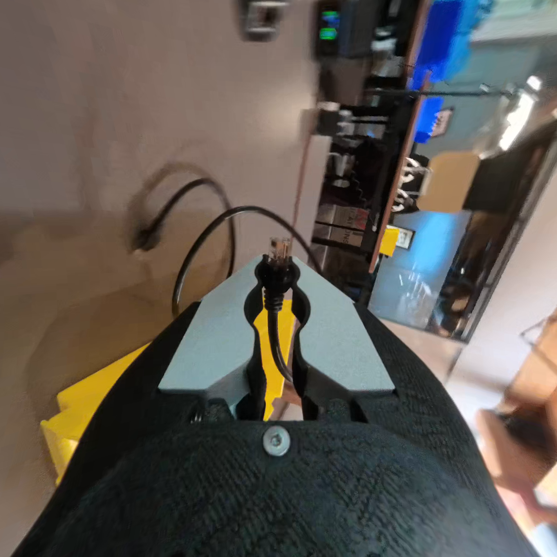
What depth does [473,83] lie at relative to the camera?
9.262 ft

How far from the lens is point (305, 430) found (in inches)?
2.04

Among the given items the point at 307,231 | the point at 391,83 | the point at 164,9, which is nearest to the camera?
the point at 164,9

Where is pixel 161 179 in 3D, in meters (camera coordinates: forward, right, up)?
(0.223, -0.111, 0.095)

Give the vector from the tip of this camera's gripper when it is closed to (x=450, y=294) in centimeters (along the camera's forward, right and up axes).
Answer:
(336.9, 258.6, -25.2)

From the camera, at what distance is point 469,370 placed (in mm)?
3612

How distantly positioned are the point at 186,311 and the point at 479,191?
69.05 inches

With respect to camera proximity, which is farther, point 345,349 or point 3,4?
point 3,4

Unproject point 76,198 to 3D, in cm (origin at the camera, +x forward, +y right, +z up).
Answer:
(16.7, -14.5, 5.7)

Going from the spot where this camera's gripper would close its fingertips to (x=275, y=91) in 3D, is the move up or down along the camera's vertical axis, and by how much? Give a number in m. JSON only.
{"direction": "up", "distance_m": 0.264}

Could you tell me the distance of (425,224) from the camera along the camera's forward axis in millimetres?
3411

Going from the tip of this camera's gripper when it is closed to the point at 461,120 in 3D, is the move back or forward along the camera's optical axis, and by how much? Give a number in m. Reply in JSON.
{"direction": "forward", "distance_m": 2.804}

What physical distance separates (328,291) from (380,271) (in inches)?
161.50

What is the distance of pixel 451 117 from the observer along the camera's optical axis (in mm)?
2052

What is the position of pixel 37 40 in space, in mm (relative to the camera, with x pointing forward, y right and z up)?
(131, -135, 134)

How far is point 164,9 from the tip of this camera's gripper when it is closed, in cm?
22.0

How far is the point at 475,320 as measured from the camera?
342.3 cm

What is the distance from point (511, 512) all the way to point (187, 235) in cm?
433.2

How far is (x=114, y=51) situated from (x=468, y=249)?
13.767 feet

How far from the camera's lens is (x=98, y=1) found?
14.8 centimetres

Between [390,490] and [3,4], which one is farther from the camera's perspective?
[3,4]

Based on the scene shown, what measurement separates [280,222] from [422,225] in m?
3.70

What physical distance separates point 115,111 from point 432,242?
4061mm

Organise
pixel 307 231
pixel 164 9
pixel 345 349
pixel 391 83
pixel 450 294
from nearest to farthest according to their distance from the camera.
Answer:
pixel 345 349
pixel 164 9
pixel 307 231
pixel 391 83
pixel 450 294

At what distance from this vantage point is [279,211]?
1.563ft

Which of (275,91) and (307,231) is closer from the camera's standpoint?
(275,91)

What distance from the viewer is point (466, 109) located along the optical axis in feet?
9.56
